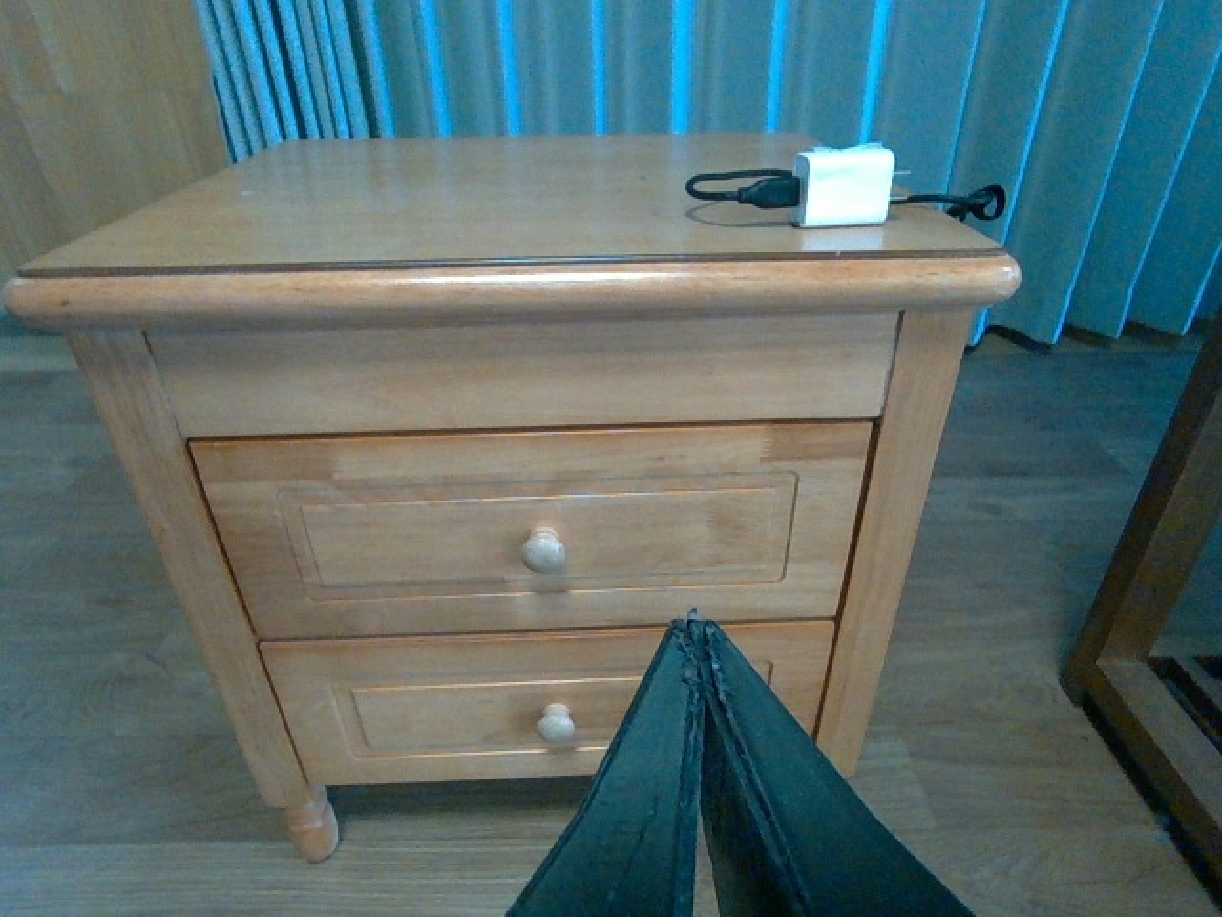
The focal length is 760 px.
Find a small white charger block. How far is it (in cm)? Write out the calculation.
Position in the image: (846, 182)
Opposite edges: (844, 149), (844, 224)
Span in the image = 224 - 149 = 75 px
Actual span: about 3.7 cm
Depth = focal length * actual span / span in the image = 760 * 3.7 / 75 = 37.5 cm
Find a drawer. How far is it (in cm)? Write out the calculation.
Position in the image: (363, 535)
Opposite edges: (225, 540), (854, 520)
Span in the image = sqrt((854 - 225)^2 + (540 - 520)^2) = 629 px
Actual span: about 37.1 cm
Depth = focal length * actual span / span in the image = 760 * 37.1 / 629 = 44.8 cm
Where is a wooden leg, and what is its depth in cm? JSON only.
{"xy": [312, 822], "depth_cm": 59.1}
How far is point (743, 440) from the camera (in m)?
0.421
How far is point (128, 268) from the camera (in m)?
0.349
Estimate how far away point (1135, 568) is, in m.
0.700
